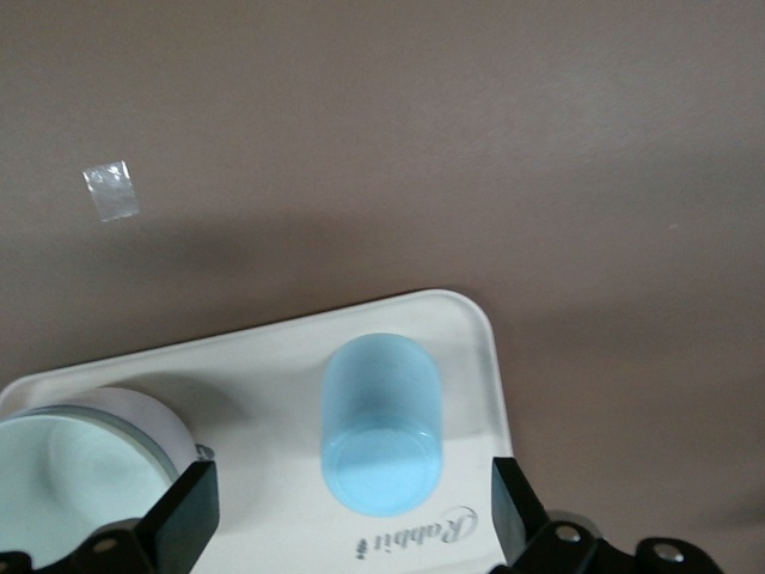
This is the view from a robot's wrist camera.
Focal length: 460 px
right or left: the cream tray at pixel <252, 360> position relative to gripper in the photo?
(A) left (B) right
A

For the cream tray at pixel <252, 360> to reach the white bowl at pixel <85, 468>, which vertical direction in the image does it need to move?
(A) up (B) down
B

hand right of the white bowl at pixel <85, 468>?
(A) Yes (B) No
A

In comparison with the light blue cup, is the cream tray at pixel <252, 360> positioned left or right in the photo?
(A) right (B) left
B

